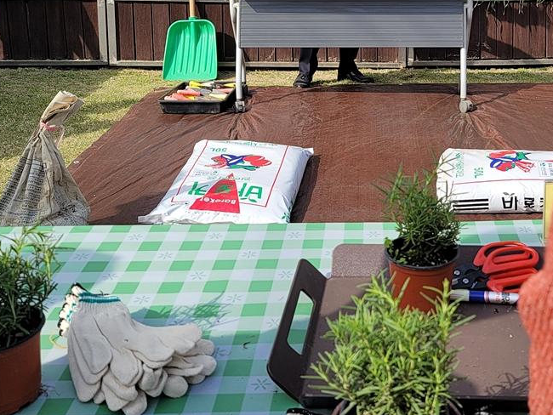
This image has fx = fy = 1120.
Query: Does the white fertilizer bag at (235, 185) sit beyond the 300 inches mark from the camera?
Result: No.
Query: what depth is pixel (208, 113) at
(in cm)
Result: 610.7 centimeters.
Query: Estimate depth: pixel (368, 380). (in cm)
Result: 244.7 centimeters.
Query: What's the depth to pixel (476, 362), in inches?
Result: 108.0 inches.
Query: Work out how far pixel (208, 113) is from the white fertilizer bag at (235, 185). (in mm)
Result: 1728 millimeters.
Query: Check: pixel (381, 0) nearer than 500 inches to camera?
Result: Yes.
